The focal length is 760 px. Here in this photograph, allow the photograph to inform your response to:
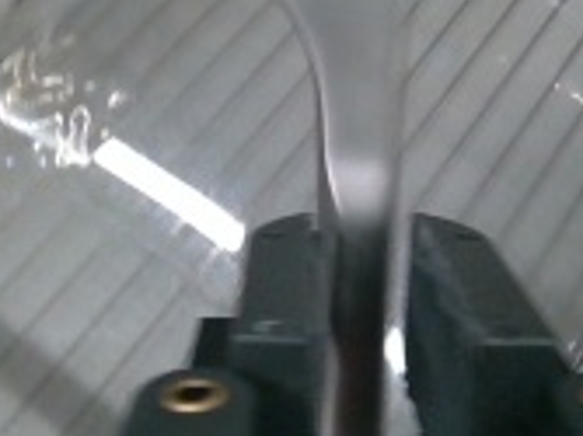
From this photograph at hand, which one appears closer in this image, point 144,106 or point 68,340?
point 68,340

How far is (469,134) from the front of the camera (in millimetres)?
187

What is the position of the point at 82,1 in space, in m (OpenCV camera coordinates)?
(-0.053, -0.054, 0.189)

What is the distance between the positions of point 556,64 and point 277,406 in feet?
0.50

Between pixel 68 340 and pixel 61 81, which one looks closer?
pixel 68 340

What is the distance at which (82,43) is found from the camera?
0.18 meters

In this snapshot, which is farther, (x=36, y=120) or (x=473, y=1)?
(x=473, y=1)

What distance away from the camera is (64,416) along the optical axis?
0.15 meters

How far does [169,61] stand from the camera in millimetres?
185

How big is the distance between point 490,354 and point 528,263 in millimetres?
108

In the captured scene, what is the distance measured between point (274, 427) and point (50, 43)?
14.1 cm

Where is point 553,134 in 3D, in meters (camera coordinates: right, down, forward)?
(0.065, -0.021, 0.189)

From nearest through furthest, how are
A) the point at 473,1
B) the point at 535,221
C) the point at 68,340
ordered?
the point at 68,340
the point at 535,221
the point at 473,1

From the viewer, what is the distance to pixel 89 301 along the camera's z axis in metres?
0.16

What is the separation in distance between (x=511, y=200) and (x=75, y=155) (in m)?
0.10

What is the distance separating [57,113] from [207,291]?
0.06 meters

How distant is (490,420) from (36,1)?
0.15 metres

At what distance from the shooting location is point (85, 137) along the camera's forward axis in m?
0.18

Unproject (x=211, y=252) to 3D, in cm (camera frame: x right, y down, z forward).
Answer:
(-1.8, 0.8, 16.8)

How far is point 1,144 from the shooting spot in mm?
174

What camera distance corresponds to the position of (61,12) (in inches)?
7.34

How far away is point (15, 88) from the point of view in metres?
0.18

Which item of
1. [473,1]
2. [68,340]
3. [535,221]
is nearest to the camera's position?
[68,340]
